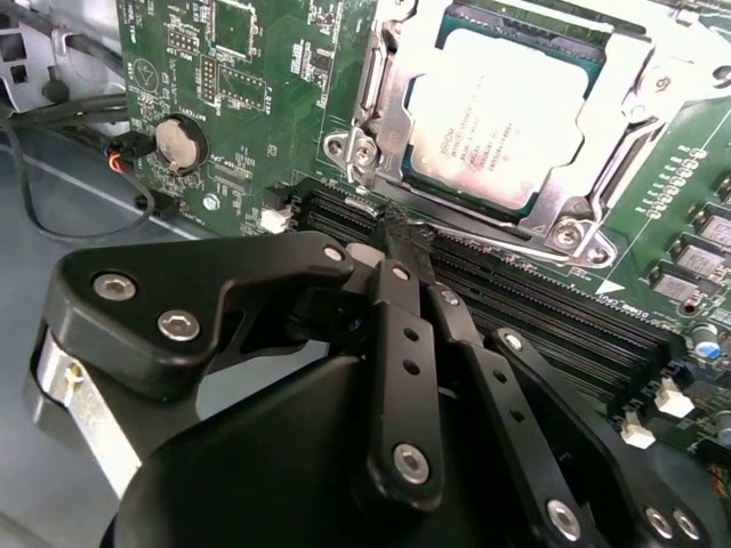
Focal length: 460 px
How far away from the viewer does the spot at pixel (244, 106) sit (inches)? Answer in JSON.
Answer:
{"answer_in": 6.6}
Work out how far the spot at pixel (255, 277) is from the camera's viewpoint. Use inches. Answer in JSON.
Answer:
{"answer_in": 3.5}
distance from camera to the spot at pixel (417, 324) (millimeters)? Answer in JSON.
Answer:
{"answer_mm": 98}
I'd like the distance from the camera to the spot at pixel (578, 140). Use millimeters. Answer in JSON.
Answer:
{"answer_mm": 122}
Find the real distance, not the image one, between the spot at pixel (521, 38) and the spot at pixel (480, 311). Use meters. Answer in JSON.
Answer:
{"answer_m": 0.093}
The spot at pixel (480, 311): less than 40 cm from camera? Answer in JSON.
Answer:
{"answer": true}
